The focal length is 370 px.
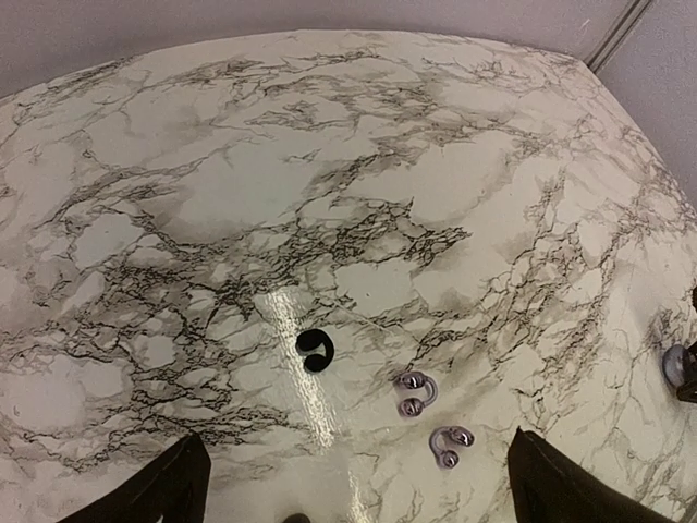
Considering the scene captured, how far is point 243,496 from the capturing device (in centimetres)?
18.3

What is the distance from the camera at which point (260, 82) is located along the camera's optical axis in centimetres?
33.0

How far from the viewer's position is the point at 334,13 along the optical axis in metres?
0.400

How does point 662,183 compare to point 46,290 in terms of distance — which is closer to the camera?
point 46,290

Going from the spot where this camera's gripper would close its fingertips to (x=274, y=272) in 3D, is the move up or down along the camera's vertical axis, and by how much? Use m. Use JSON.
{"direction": "up", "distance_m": 0.050}

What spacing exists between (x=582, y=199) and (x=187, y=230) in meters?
0.407

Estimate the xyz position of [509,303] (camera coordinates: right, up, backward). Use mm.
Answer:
(125, -28, -281)

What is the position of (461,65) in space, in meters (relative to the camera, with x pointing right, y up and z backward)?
(0.142, 0.272, -0.429)

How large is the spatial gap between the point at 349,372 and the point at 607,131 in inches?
21.96

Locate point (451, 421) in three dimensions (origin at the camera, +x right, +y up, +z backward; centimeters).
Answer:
(6.6, -10.4, -23.1)

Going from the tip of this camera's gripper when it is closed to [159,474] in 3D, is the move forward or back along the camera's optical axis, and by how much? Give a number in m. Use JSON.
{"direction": "back", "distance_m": 0.025}

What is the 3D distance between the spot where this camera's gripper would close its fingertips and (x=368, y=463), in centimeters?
13.4

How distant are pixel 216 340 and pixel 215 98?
23.0 centimetres

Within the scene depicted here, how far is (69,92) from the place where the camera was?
0.912 ft

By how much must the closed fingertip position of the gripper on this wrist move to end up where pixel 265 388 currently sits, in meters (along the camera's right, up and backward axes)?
(-0.057, -0.021, -0.122)

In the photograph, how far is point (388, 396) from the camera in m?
0.230

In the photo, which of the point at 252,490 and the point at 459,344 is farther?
the point at 459,344

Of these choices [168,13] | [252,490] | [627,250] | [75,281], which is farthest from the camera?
[627,250]

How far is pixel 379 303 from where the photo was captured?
0.256 m

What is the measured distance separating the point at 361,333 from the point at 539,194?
249 millimetres

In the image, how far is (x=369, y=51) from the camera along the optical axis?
394mm

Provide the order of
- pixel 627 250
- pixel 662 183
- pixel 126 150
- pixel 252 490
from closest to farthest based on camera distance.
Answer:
pixel 252 490, pixel 126 150, pixel 627 250, pixel 662 183

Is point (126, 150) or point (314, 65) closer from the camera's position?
point (126, 150)

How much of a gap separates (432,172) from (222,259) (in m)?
0.198

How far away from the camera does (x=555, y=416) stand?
0.247m

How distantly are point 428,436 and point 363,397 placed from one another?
52 mm

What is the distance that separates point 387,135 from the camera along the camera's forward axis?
0.332 m
